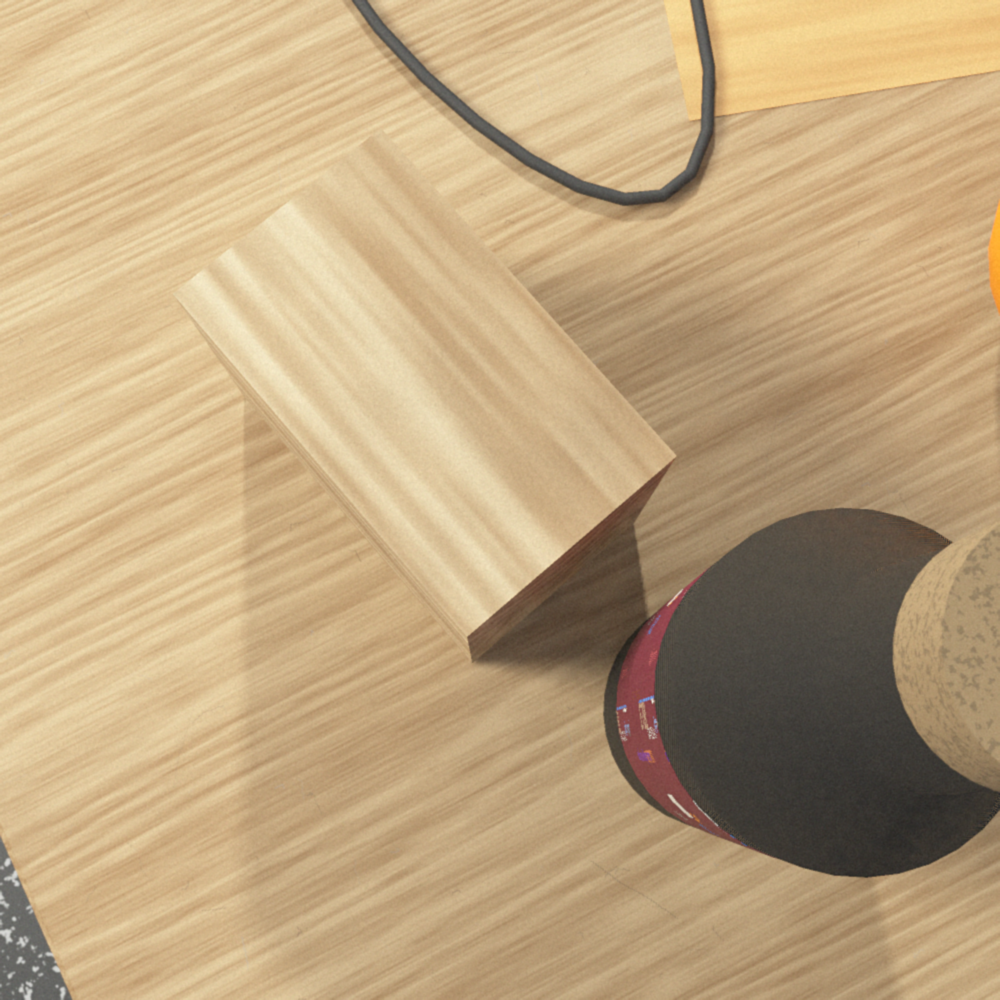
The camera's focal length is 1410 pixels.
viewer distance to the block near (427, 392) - 291 millimeters
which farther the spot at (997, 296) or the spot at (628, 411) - the spot at (997, 296)
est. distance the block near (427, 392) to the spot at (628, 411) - 42 millimeters
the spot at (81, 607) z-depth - 370 millimeters
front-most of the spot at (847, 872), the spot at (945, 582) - the spot at (945, 582)
